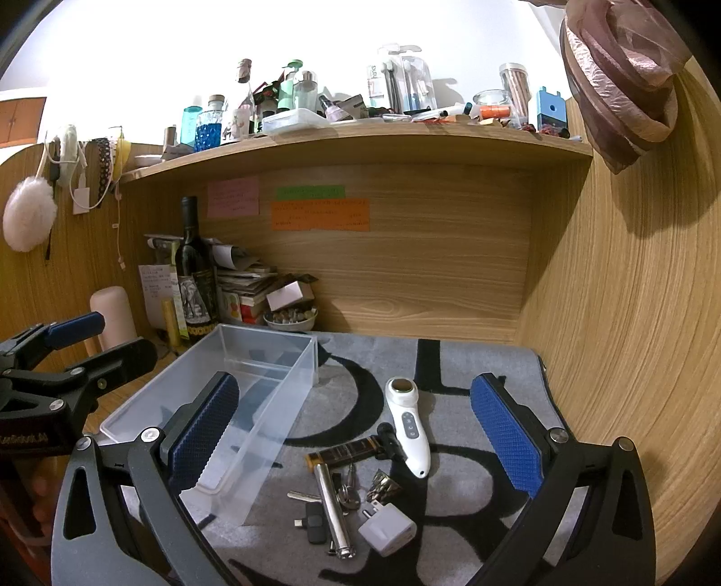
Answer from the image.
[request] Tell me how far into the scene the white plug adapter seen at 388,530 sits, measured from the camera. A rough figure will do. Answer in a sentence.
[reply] The depth is 16 centimetres.
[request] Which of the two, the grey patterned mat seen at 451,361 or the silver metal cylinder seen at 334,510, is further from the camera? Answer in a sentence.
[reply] The more distant is the grey patterned mat.
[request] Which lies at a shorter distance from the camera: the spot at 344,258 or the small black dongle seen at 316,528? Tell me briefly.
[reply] The small black dongle seen at 316,528, I think.
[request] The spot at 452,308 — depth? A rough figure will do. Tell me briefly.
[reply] Maybe 54 centimetres.
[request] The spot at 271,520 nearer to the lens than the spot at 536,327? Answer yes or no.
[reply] yes
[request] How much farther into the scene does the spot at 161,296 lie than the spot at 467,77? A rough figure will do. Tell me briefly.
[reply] About 10 centimetres.
